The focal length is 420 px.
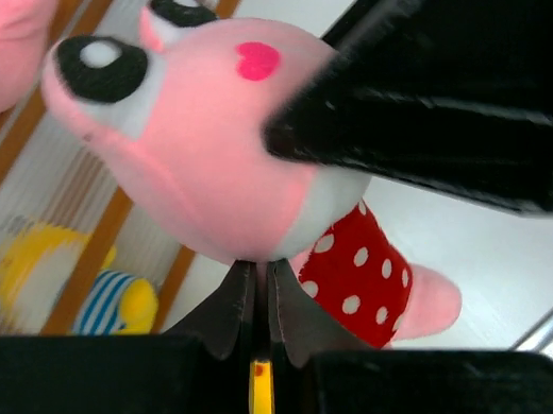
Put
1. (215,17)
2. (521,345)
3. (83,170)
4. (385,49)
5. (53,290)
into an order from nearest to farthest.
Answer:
1. (385,49)
2. (215,17)
3. (53,290)
4. (521,345)
5. (83,170)

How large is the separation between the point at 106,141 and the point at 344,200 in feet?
0.254

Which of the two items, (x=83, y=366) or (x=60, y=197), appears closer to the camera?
(x=83, y=366)

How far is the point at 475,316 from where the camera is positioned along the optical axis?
497 mm

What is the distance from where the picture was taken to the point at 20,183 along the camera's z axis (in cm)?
51.8

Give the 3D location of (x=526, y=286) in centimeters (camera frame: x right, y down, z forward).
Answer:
(30.2, 9.6, 50.8)

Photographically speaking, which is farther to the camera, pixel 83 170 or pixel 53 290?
pixel 83 170

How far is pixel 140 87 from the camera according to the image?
0.398 feet

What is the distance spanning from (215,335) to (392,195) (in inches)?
19.23

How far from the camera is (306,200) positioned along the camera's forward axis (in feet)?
0.424

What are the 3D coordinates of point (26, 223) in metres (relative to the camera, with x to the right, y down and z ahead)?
(-0.283, 0.019, 0.455)

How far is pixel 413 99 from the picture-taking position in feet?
0.351

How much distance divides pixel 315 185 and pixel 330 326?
2.22 inches

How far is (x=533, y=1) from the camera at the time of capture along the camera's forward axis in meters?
0.087

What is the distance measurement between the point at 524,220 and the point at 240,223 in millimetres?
516

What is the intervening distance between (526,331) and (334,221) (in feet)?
1.536

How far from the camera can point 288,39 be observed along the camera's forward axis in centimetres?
13.8

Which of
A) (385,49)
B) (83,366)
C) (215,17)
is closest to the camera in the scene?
(83,366)

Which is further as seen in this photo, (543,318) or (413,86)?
(543,318)

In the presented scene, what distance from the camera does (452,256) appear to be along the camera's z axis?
1.694 feet

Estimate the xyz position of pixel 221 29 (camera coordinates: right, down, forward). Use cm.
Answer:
(-1.8, -6.0, 13.9)

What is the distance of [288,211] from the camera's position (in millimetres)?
127

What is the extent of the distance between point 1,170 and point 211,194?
34.5 centimetres
